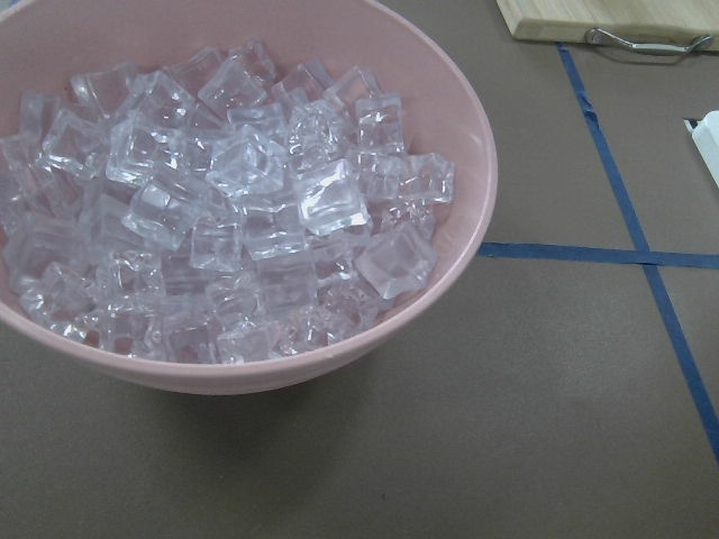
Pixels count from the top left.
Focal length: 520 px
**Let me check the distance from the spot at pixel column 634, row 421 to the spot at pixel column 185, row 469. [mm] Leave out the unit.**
217

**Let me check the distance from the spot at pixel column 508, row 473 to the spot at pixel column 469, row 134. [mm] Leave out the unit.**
154

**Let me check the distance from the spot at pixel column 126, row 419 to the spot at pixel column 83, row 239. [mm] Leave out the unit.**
82

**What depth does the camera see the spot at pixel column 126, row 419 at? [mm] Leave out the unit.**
225

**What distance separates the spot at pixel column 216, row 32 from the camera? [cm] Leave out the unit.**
25.8

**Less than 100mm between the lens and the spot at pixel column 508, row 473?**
No

